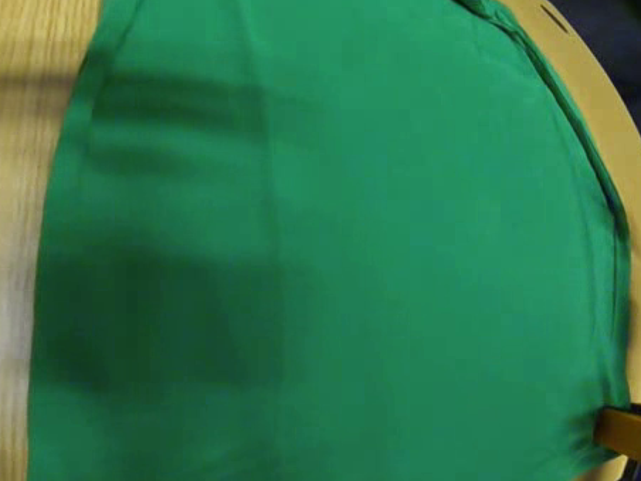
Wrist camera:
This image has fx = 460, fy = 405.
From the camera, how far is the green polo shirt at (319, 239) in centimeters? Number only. 15.3
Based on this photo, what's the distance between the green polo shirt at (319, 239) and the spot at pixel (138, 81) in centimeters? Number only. 8.2
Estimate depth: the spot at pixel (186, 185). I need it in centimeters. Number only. 13.3
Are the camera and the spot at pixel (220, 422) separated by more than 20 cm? nope
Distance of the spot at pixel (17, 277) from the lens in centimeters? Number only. 10.2
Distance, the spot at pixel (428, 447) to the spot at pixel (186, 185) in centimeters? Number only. 14.2
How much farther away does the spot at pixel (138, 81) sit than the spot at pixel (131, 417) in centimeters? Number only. 2.5
